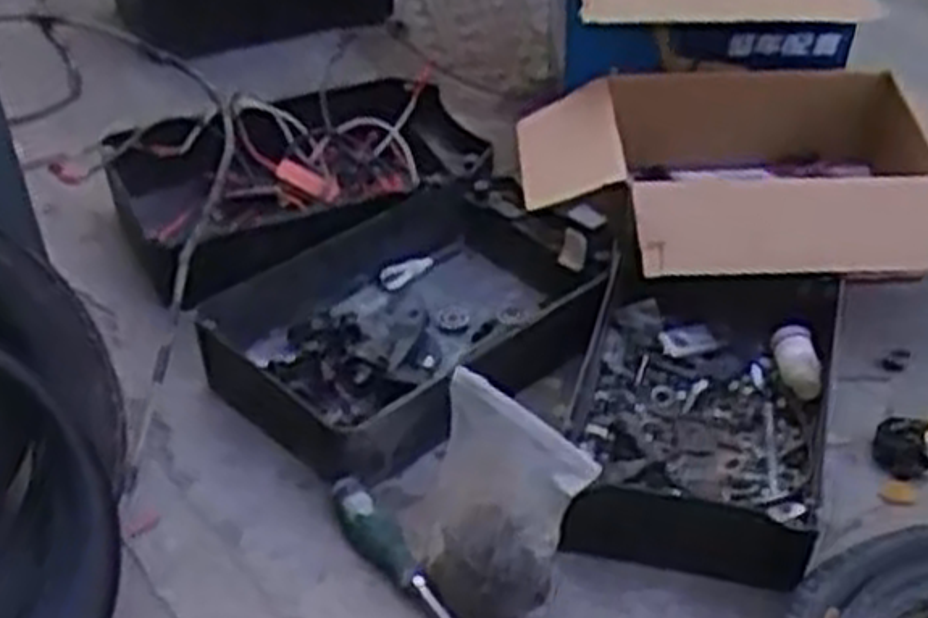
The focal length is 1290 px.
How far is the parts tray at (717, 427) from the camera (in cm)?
110.0
